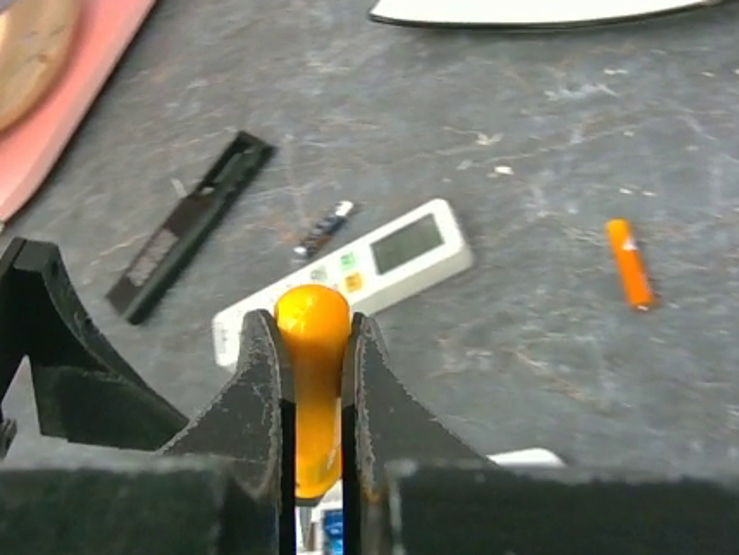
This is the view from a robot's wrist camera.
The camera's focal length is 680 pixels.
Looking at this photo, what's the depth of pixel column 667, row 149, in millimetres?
I'd say 319 mm.
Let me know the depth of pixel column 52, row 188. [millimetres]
Estimated at 573 mm.
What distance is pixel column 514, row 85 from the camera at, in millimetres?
Roughly 378 mm.
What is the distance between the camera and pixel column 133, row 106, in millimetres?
It's about 569 mm away.
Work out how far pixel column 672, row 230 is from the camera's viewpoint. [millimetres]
I'd say 301 mm.
